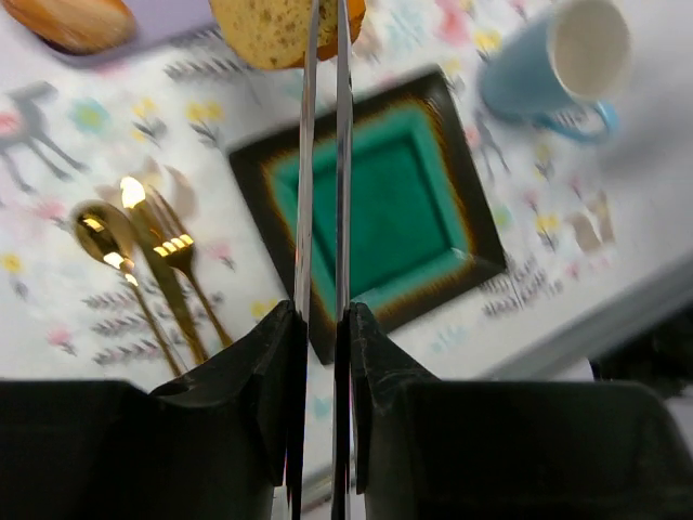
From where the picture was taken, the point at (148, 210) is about 342 millimetres away.
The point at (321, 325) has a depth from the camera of 378 millimetres.
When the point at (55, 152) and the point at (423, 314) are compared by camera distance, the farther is the point at (423, 314).
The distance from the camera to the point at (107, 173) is 331 millimetres.
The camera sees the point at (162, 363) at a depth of 360 millimetres.
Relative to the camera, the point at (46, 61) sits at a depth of 310 millimetres.
